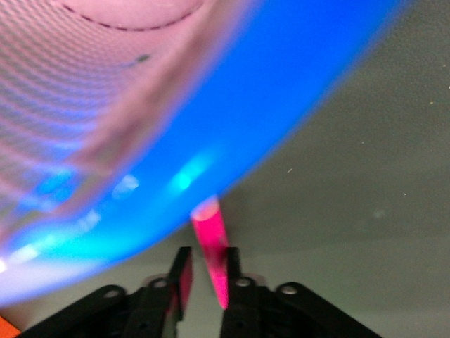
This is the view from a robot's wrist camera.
Straight-line range from the fingertips to the pink marker: 46 millimeters.
